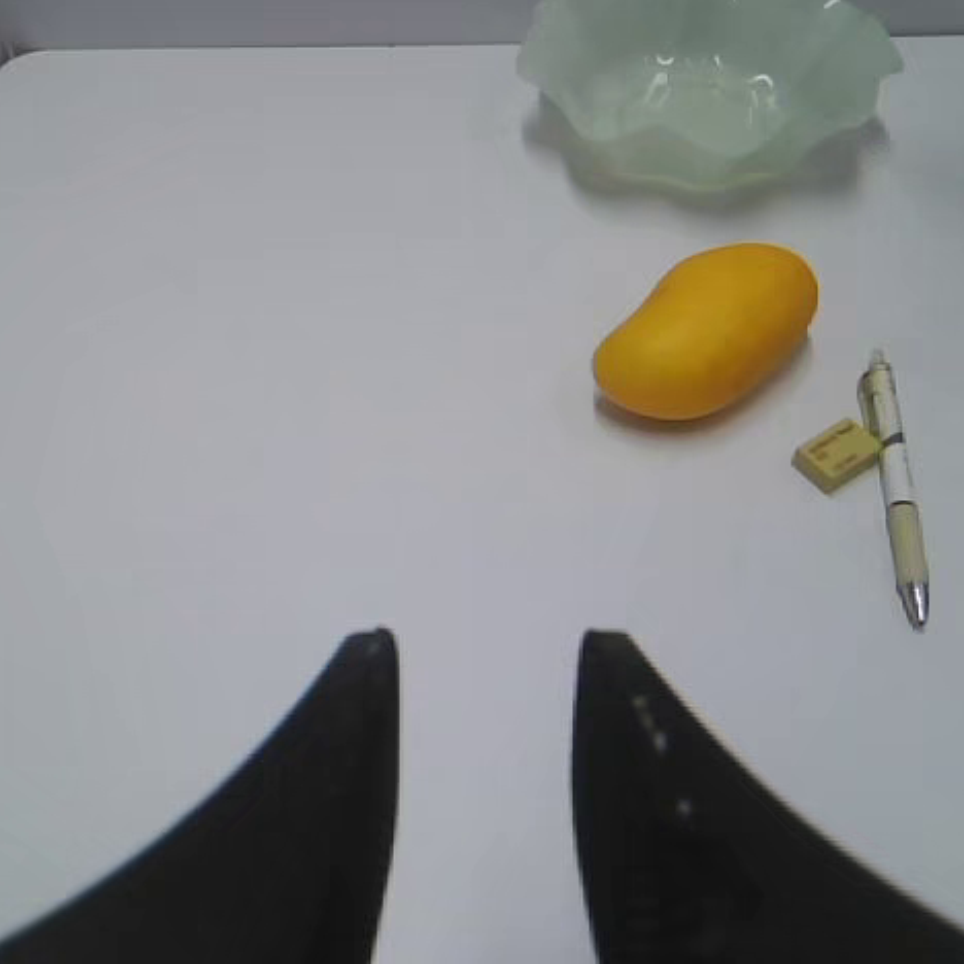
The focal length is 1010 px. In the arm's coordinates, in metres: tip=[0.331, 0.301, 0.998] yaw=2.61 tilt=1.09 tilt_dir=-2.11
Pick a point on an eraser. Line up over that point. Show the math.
Eraser: pixel (835, 458)
Going straight down, the gripper lands: below the image
Error right in the image ≈ 0.159 m
Error up in the image ≈ 0.223 m
Image right, in the arm's axes = (cos(yaw), sin(yaw)) = (cos(2.61), sin(2.61)) = (-0.862, 0.507)
Image up, in the arm's axes = (-sin(yaw), cos(yaw)) = (-0.507, -0.862)
Move = error right × image right + error up × image up = 0.159 × (-0.862, 0.507) + 0.223 × (-0.507, -0.862) = (-0.250, -0.112) m
Target = tip + move = (0.331, 0.301) + (-0.250, -0.112) = (0.081, 0.189) m
Length of the move = √((-0.250)² + (-0.112)²) = 0.274 m
Lined up to begin with (within 0.02 m)? 0.274 ≥ 0.02, so no
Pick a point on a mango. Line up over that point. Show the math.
Mango: pixel (730, 314)
Going straight down, the gripper lands: below the image
Error right in the image ≈ 0.115 m
Error up in the image ≈ 0.273 m
Image right, in the arm's axes = (cos(yaw), sin(yaw)) = (cos(2.61), sin(2.61)) = (-0.862, 0.507)
Image up, in the arm's axes = (-sin(yaw), cos(yaw)) = (-0.507, -0.862)
Move = error right × image right + error up × image up = 0.115 × (-0.862, 0.507) + 0.273 × (-0.507, -0.862) = (-0.238, -0.177) m
Target = tip + move = (0.331, 0.301) + (-0.238, -0.177) = (0.093, 0.124) m
Length of the move = √((-0.238)² + (-0.177)²) = 0.297 m
Lined up to begin with (within 0.02 m)? 0.297 ≥ 0.02, so no
